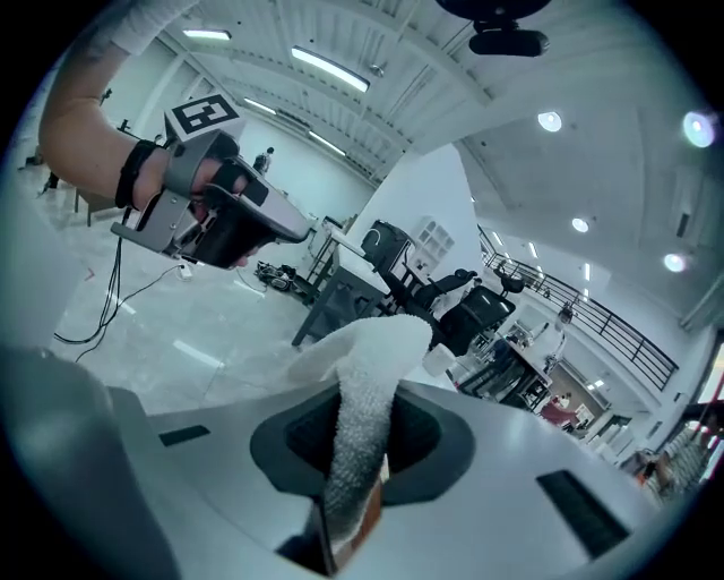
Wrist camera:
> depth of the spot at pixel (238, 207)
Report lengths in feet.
I'd estimate 0.4 feet.
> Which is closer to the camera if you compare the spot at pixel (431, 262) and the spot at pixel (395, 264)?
The spot at pixel (395, 264) is in front.
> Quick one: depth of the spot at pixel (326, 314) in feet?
Depth: 5.6 feet.
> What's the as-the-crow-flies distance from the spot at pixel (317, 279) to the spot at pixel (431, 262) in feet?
It comes to 11.2 feet.
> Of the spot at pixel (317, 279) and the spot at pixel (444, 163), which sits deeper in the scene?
Farther: the spot at pixel (444, 163)
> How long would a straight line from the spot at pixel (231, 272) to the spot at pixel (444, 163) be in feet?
It's about 15.3 feet.
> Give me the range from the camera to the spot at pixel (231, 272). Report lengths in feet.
The depth is 5.1 feet.
